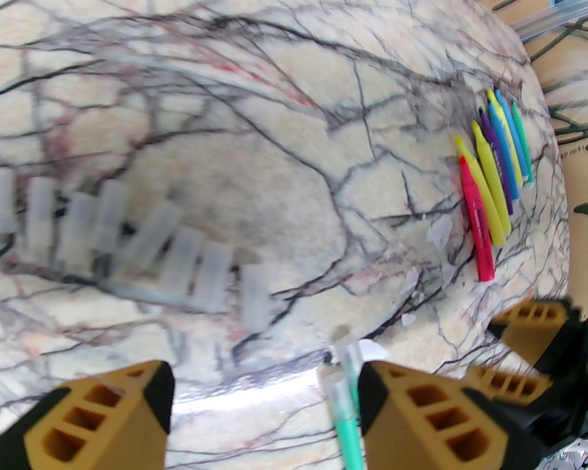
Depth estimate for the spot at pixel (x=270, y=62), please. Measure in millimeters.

Around 177 mm

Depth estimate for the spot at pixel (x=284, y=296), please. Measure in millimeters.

Around 173 mm

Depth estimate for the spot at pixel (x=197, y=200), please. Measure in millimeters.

Around 160 mm

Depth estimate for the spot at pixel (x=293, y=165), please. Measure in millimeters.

Around 178 mm

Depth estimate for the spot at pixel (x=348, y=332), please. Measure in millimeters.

Around 186 mm

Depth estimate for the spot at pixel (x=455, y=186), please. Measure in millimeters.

Around 226 mm

